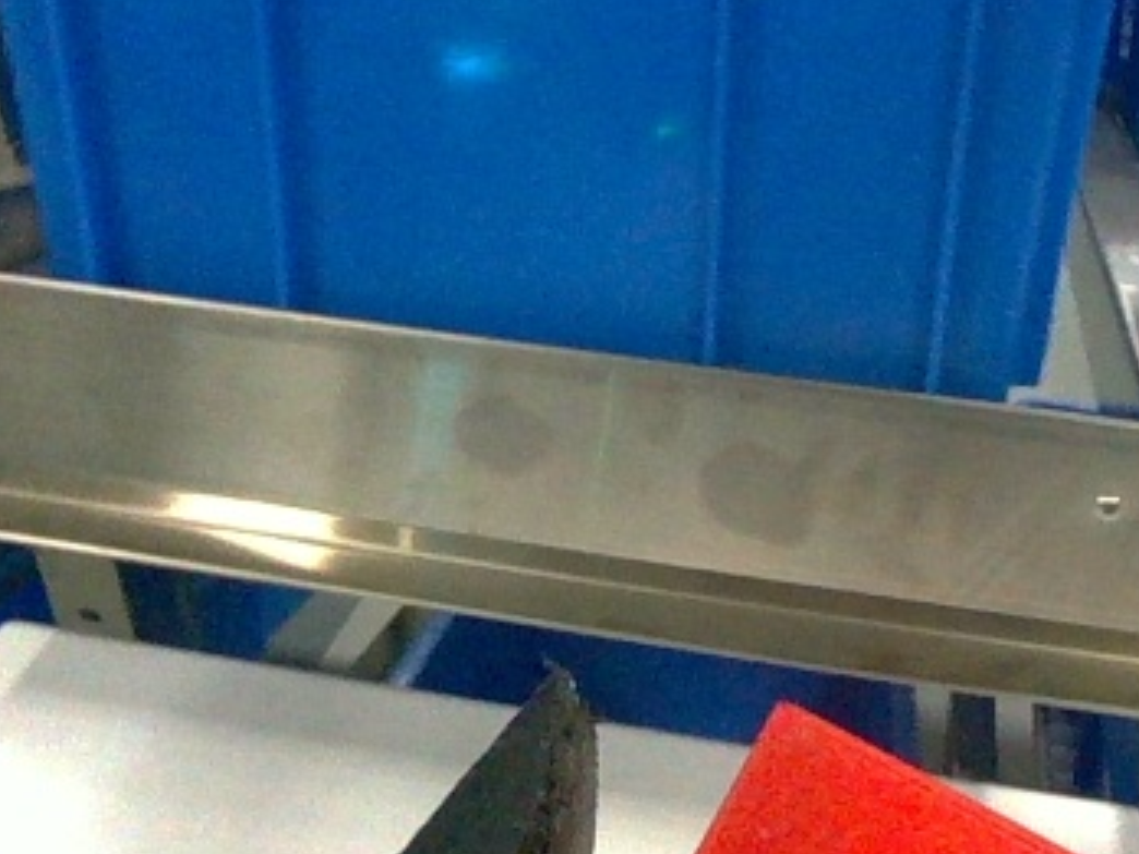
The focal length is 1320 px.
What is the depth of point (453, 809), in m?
0.079
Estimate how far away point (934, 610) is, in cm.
41.6
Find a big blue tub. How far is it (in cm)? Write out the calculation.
Position in the image: (597, 63)
Endpoints: (11, 43), (1089, 122)
Span in the image = √((1089 - 11)² + (122 - 43)²) = 1081 px
Physical span ≈ 31.8 cm
Depth = focal length × physical span / span in the image = 1320 × 31.8 / 1081 = 38.8 cm
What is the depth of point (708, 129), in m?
0.365
